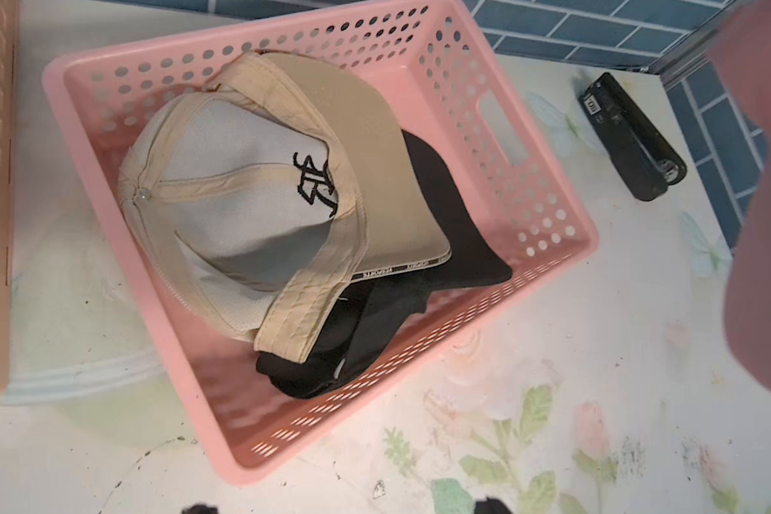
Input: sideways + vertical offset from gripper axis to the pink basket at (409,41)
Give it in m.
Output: The alignment correction needed for the pink basket in the gripper's frame is 0.063 metres to the right and 0.076 metres up.
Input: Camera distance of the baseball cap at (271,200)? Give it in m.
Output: The range from the camera to the baseball cap at (271,200) is 0.292 metres.
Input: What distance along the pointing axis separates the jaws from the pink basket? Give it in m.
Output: Projected onto the approach axis, the distance from the fingertips to the pink basket comes to 0.416 metres.
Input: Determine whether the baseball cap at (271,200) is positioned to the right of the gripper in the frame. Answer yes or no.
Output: No.
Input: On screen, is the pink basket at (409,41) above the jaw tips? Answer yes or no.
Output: Yes.
